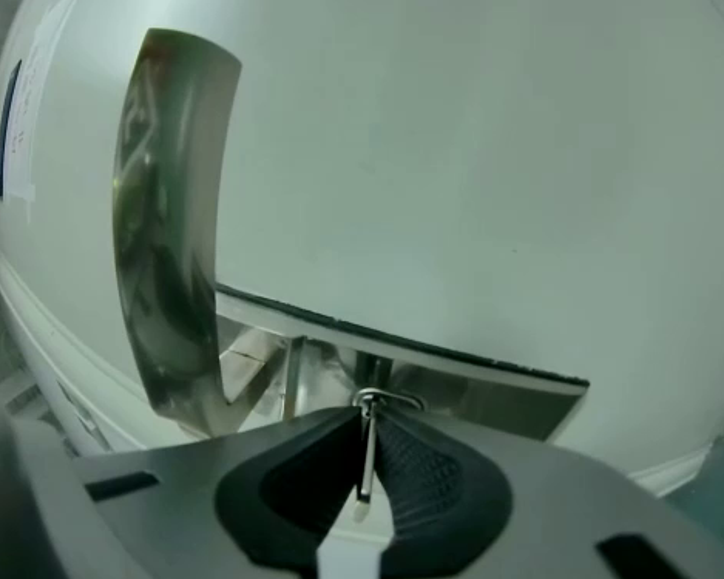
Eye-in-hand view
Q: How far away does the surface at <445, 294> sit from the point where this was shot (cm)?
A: ~10.0 cm.
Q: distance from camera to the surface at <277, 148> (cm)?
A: ~8.9 cm.
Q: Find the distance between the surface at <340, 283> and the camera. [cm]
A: ~10.5 cm.
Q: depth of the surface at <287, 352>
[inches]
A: ~4.3 in.
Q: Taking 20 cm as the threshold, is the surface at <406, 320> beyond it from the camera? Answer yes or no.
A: No.
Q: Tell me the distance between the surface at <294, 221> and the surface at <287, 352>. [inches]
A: ~2.4 in.
